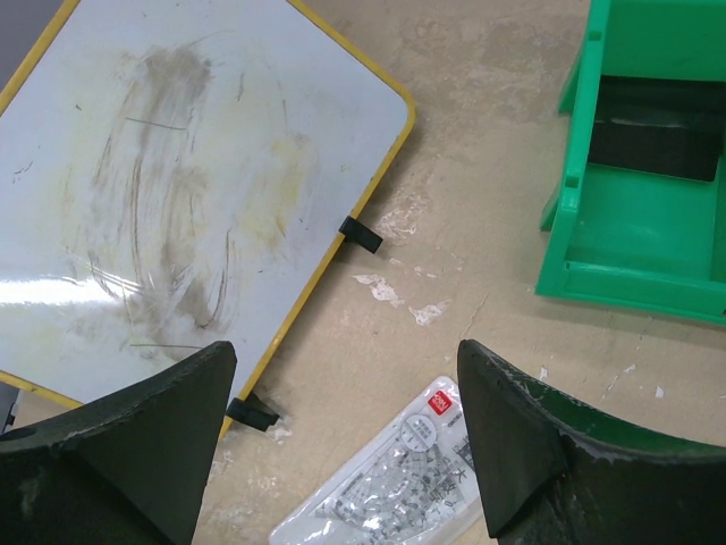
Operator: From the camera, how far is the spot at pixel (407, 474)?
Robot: 298 millimetres
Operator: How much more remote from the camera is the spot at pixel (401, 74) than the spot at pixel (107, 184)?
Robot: 93 millimetres
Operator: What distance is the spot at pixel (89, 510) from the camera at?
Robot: 69 millimetres
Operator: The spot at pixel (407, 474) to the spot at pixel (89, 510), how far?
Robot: 259 millimetres
